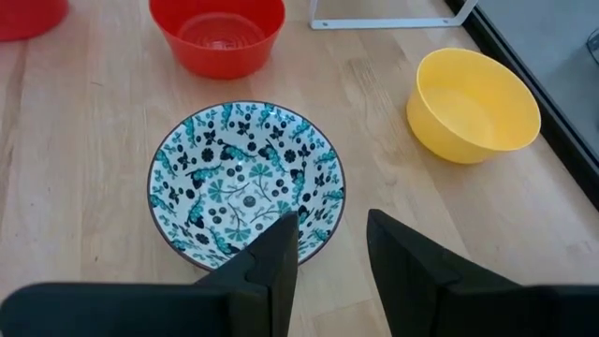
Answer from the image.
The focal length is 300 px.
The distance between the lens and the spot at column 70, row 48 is 278 mm.
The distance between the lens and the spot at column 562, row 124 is 315 mm.
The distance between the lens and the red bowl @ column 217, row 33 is 318 mm.
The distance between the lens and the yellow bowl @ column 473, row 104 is 323 mm.
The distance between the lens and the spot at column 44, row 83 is 256 mm.
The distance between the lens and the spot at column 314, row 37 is 342 mm.
